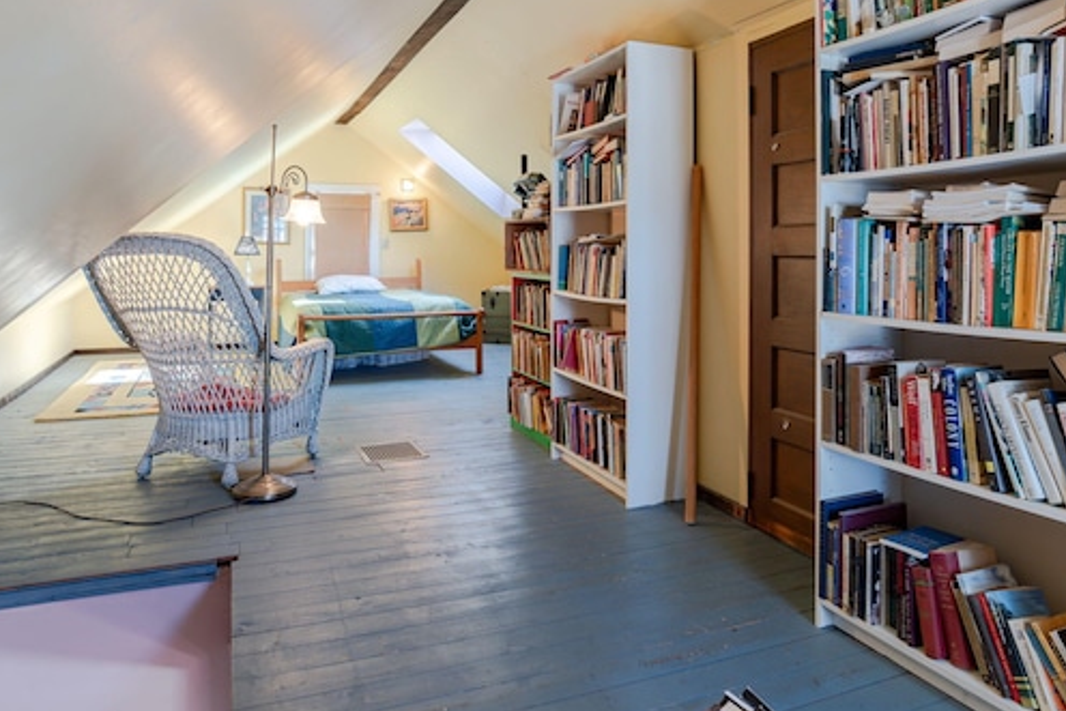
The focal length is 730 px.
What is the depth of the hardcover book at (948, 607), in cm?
182.7
